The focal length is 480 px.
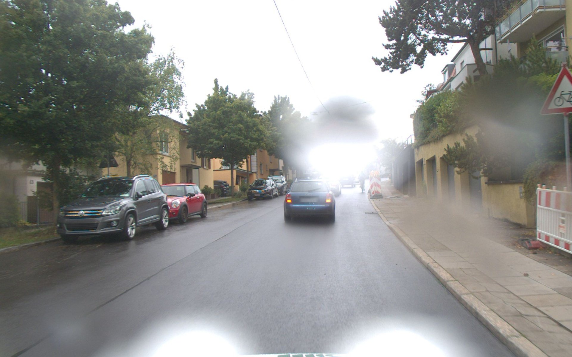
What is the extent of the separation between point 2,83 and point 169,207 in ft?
19.1

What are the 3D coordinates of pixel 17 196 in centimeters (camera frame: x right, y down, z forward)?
(-1014, 74, 1784)

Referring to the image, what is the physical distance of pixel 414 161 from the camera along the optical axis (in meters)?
30.0

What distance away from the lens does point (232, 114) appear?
35708 millimetres

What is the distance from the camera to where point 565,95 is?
25.7ft

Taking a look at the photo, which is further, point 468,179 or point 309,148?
point 309,148

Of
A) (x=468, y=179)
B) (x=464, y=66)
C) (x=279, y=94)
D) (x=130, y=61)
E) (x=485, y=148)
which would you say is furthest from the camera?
(x=279, y=94)

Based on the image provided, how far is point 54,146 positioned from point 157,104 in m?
15.7

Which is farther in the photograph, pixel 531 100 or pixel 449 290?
pixel 531 100

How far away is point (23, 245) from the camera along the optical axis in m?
11.5

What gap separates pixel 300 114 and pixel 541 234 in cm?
5720

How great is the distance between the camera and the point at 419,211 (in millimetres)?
17613

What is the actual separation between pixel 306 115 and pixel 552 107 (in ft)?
194

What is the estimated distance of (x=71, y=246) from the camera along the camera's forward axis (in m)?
11.7

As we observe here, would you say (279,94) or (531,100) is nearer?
(531,100)

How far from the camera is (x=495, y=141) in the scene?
13426 mm

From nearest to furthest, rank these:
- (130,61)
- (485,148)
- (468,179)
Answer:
(485,148), (130,61), (468,179)

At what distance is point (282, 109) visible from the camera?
57027 mm

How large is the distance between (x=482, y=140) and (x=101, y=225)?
1017 cm

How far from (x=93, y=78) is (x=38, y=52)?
155 centimetres

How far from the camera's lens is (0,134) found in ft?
42.5

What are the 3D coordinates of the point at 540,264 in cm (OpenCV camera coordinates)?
(370, 126, 713)

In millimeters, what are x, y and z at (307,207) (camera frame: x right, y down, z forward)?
(529, 956, 15064)
